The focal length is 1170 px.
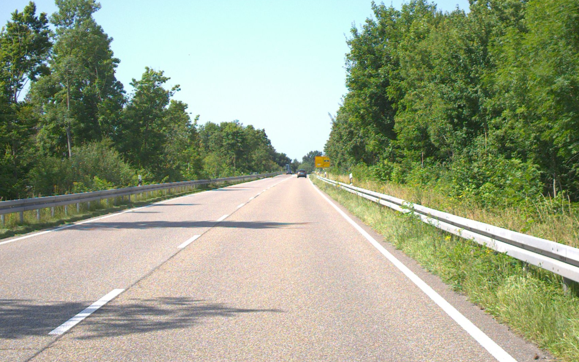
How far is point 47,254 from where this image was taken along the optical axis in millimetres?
20680

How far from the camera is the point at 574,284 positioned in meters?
11.6

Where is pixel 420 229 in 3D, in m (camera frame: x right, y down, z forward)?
(2.50, 0.91, 22.28)

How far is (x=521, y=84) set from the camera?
38.2 metres

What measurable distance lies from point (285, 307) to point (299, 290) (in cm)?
187

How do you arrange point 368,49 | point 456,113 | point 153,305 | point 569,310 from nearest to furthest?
point 569,310 < point 153,305 < point 456,113 < point 368,49

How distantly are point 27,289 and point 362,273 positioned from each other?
16.1ft

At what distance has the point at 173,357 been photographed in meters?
9.44

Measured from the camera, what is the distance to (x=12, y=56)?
6431cm

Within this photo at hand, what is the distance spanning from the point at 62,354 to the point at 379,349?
8.58 ft

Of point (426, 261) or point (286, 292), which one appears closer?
point (286, 292)

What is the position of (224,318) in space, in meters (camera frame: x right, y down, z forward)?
(-0.66, 1.39, 11.90)

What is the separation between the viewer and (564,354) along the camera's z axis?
30.6 feet

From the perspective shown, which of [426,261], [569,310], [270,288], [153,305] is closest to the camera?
[569,310]

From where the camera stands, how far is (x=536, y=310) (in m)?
10.4

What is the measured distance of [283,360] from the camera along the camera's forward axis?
9.26 metres

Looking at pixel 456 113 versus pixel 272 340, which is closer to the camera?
pixel 272 340

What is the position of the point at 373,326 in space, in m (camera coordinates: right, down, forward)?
(0.81, 1.39, 11.28)

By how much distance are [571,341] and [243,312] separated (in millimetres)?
4144

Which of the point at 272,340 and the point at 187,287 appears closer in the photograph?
the point at 272,340

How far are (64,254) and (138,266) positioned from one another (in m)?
3.17

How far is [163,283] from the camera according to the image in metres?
15.6

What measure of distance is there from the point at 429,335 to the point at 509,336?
0.72 m
